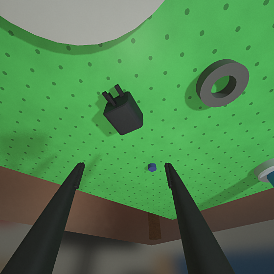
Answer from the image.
distance from camera to the charger at (122, 112)? I need it in cm. Round it.
19 cm.

Need depth of the cap at (152, 167) from the camera. I need it in cm. Round it.
33 cm.

Tell me if point (236, 14) is nearer to the camera than 26 cm. Answer yes or no.
Yes.

how far away is point (227, 29) from the camera in this shot
I need it in cm. Round it.
16 cm.

From where the camera sits, does point (183, 44) lie nearer than point (206, 205)? Answer yes or no.
Yes.

Which has more distance from the camera: point (264, 9) or point (252, 70)?
Point (252, 70).

